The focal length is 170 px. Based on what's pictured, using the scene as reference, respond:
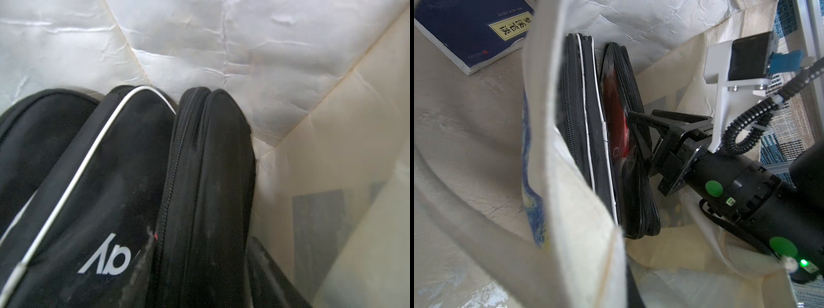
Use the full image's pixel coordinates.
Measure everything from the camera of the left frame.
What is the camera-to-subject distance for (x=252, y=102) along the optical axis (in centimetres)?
15.9

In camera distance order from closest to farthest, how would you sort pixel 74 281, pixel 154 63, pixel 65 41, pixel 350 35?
pixel 350 35 < pixel 74 281 < pixel 65 41 < pixel 154 63

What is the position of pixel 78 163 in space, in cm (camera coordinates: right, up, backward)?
(-8.9, -0.6, -12.1)

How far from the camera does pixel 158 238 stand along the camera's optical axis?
8.6cm

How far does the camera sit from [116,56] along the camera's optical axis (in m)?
0.14

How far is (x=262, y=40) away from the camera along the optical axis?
4.15 inches

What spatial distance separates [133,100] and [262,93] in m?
0.11

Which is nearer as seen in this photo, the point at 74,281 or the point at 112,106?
the point at 74,281

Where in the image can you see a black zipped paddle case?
(214, 173)

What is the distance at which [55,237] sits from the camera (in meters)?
0.11

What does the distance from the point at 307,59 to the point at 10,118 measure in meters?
0.20

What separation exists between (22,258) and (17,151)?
71mm

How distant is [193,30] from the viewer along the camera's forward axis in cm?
11.6

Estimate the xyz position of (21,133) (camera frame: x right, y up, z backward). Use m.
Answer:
(-0.135, 0.014, -0.125)

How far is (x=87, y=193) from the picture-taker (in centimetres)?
12.1

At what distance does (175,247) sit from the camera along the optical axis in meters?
0.09

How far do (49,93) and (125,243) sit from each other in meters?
0.13

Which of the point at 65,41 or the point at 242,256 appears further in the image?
the point at 65,41
